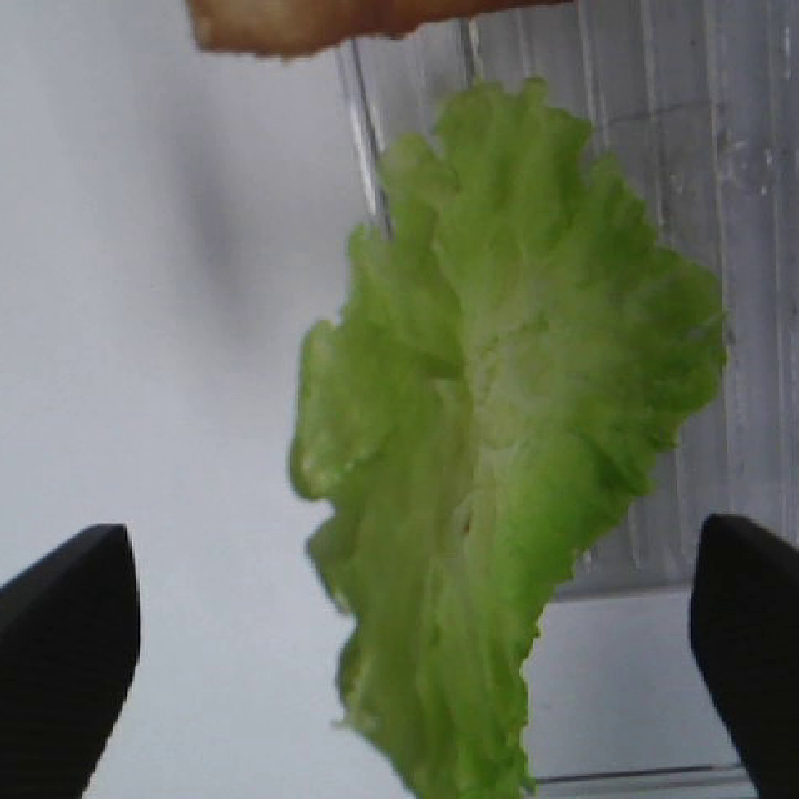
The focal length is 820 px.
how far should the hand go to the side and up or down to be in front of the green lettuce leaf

right 2.0 cm and up 2.1 cm

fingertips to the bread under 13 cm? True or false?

true

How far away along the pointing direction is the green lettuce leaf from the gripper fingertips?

about 3.8 cm

